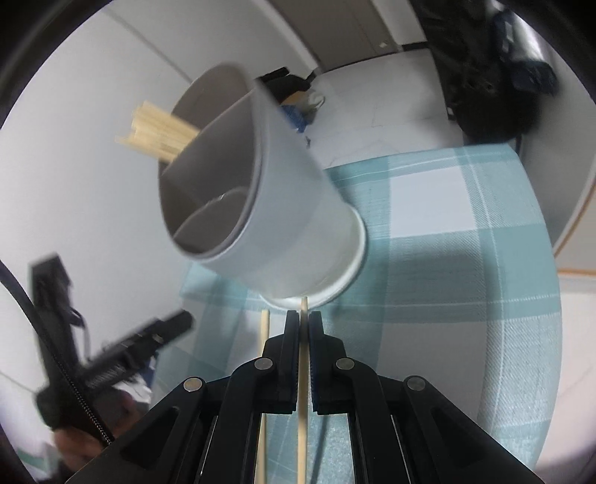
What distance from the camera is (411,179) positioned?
0.637 ft

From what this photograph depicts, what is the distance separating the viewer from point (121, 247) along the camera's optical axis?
0.752 meters

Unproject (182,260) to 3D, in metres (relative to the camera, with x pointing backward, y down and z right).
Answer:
(-1.006, 0.007, -0.592)

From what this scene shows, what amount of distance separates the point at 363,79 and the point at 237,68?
182.8 cm

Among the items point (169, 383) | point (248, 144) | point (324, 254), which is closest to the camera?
point (248, 144)

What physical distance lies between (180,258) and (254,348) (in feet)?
3.194

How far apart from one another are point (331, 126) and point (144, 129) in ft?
4.099

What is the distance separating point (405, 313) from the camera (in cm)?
14.5

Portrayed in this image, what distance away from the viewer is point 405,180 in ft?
0.649

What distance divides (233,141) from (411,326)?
166 millimetres

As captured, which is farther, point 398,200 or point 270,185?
point 398,200

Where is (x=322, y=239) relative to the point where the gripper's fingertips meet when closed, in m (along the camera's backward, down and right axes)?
(-0.012, -0.048, 0.010)

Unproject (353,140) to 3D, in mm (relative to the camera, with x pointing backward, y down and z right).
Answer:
(-982, -569, 237)

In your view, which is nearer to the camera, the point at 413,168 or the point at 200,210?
the point at 200,210

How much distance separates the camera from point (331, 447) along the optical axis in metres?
0.121

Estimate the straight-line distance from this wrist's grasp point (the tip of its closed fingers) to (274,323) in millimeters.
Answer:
80

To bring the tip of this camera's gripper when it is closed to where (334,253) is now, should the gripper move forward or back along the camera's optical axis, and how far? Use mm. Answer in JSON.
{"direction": "forward", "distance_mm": 26}

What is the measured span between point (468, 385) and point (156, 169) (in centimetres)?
119.6

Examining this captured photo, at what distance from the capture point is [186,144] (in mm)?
143

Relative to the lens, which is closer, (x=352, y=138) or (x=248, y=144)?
(x=248, y=144)

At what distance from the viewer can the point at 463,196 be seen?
0.155 m

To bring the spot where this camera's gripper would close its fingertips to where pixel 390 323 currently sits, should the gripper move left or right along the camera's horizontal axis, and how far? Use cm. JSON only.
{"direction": "right", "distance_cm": 5.9}

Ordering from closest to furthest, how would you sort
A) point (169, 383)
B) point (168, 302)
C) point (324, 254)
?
point (324, 254)
point (169, 383)
point (168, 302)

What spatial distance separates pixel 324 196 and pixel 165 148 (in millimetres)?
130

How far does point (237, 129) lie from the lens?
0.380ft

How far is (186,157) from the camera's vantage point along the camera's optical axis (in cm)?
13.6

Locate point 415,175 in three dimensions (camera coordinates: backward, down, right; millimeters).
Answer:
(-193, -80, 107)
